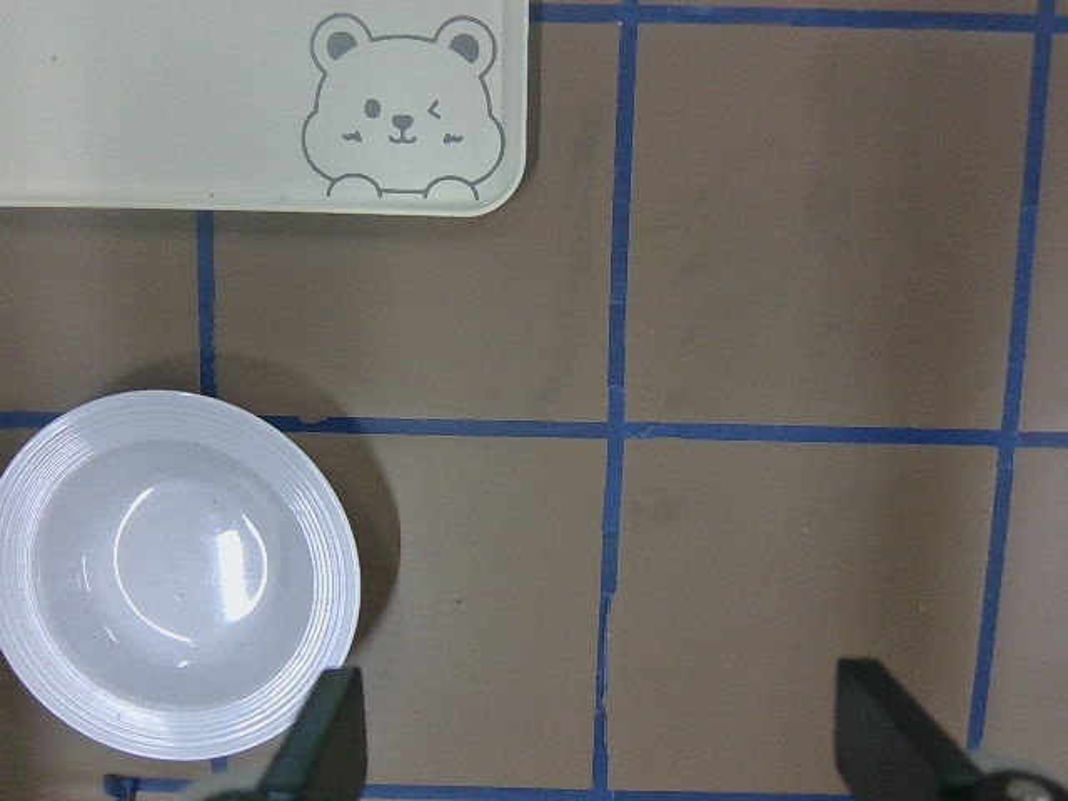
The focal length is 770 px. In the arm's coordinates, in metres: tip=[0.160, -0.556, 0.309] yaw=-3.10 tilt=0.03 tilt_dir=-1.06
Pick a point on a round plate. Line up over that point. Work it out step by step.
Round plate: pixel (179, 563)
Going straight down, the gripper lands at: (566, 462)
Error right in the image ≈ -0.239 m
Error up in the image ≈ -0.058 m
Image right, in the arm's axes = (cos(yaw), sin(yaw)) = (cos(-3.10), sin(-3.10)) = (-0.999, -0.042)
Image up, in the arm's axes = (-sin(yaw), cos(yaw)) = (0.042, -0.999)
Move = error right × image right + error up × image up = -0.239 × (-0.999, -0.042) + (-0.058) × (0.042, -0.999) = (0.236, 0.068) m
New position = tip + move = (0.160, -0.556) + (0.236, 0.068) = (0.396, -0.488) m
Length of the move = √(0.236² + 0.068²) = 0.246 m
Lined up before moving (within 0.02 m)? 0.246 ≥ 0.02, so no
